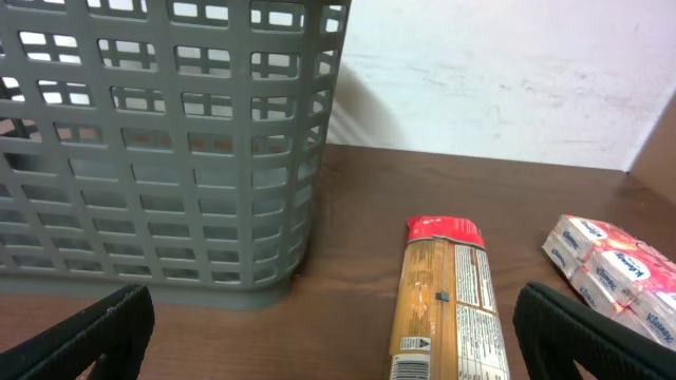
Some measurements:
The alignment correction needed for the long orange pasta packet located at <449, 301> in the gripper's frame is 93 mm to the right and 129 mm down.
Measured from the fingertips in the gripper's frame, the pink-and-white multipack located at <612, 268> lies 248 mm to the right, 121 mm down and 178 mm forward.
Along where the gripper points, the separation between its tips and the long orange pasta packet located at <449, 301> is 145 mm.
